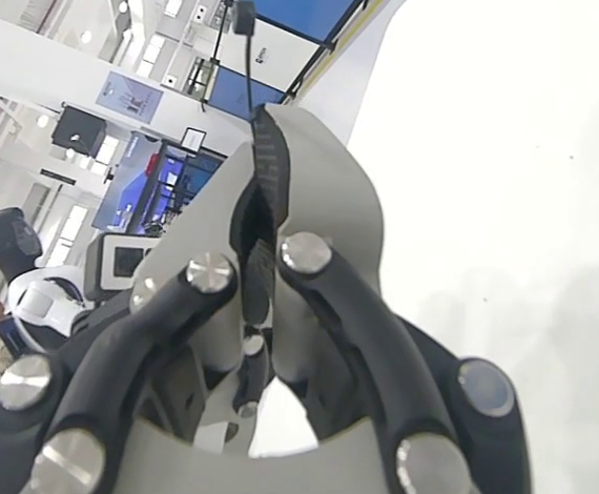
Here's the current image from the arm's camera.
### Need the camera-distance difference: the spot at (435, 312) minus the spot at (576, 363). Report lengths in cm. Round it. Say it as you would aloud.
Eleven centimetres.

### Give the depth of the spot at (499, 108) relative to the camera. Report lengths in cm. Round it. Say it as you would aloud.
Thirty-two centimetres.

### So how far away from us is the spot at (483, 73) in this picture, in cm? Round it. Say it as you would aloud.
Thirty-six centimetres.

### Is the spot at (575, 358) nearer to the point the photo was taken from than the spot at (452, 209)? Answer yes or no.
Yes.

